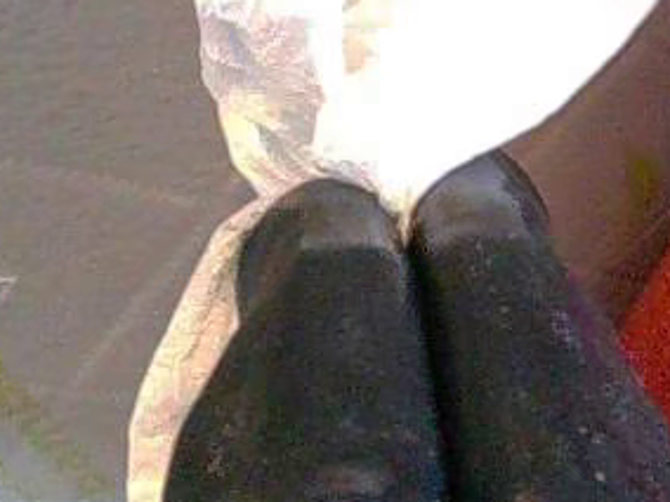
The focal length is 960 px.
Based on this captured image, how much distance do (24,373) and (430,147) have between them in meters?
0.271

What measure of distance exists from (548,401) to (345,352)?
0.013 m

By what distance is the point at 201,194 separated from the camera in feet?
0.927

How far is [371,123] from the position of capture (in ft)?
0.294

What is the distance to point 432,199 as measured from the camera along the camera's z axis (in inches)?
3.31

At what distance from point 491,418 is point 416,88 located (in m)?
0.042

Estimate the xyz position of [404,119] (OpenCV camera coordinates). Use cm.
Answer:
(0.7, -1.2, 8.9)

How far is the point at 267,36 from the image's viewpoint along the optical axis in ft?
0.329

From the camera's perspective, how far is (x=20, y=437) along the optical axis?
359 millimetres

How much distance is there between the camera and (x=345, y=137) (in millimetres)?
90

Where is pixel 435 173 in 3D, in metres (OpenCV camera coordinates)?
(0.009, -0.007, 0.087)

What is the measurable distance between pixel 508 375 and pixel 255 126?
0.050 m

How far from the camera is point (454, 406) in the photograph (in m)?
0.060

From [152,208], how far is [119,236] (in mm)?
14

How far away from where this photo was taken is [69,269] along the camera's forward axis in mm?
290

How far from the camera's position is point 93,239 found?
28.2 centimetres

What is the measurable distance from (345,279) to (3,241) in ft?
0.737

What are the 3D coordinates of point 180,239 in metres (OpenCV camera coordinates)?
(-0.048, -0.003, 0.297)
